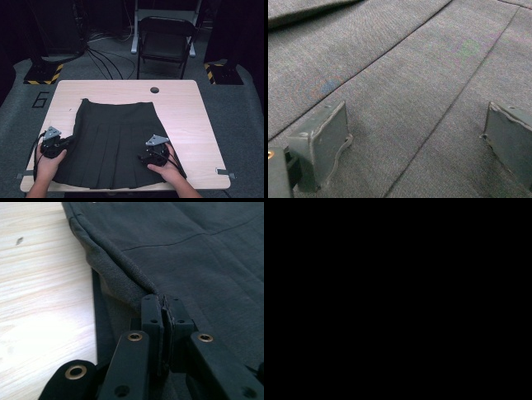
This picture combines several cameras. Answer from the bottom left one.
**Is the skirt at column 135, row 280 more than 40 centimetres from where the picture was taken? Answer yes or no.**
no

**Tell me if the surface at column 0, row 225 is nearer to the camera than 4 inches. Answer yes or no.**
no

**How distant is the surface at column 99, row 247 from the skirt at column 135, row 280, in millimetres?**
54 millimetres

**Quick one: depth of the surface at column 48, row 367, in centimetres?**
15.0 centimetres

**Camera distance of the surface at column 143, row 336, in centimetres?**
7.4 centimetres

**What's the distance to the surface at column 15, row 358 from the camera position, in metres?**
0.154 metres

